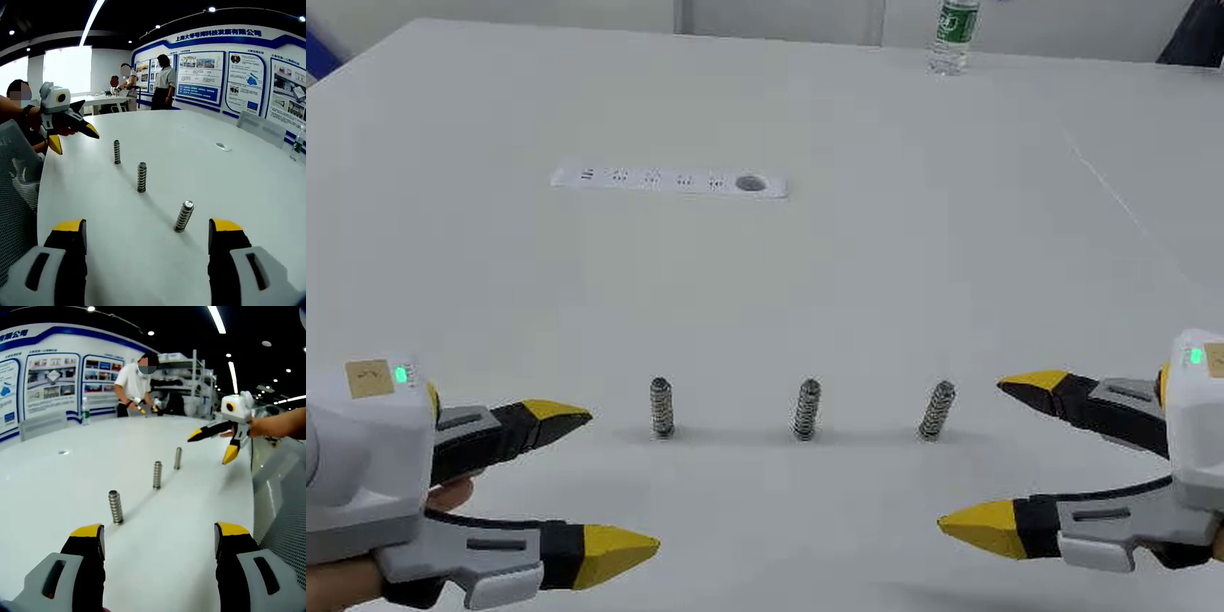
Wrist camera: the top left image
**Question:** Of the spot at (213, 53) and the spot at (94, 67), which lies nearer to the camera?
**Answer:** The spot at (213, 53)

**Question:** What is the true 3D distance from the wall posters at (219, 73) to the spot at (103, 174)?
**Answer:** 241 centimetres

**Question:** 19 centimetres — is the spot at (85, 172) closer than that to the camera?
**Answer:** No

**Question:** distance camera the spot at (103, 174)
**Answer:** 27 centimetres

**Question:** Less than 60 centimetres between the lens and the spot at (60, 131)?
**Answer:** Yes

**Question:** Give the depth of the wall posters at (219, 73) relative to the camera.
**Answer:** 180 centimetres

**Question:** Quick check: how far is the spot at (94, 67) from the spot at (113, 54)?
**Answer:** 86 centimetres

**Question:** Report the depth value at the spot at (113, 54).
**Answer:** 362 centimetres

